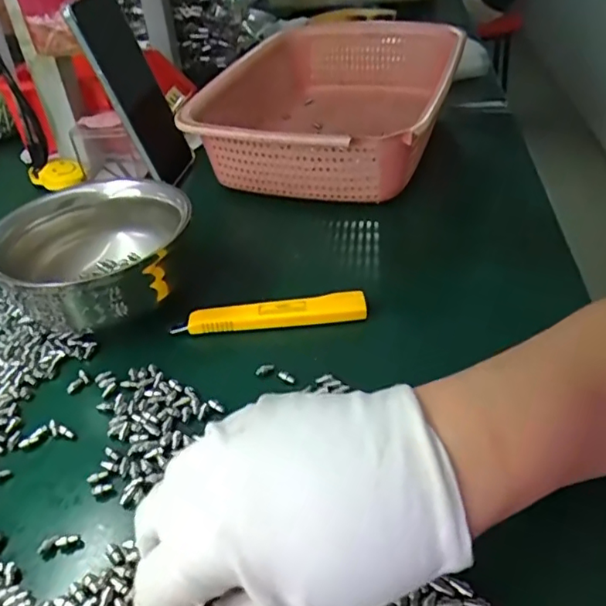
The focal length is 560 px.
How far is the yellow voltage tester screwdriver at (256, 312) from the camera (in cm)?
36.0
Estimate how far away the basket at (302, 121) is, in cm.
55.3
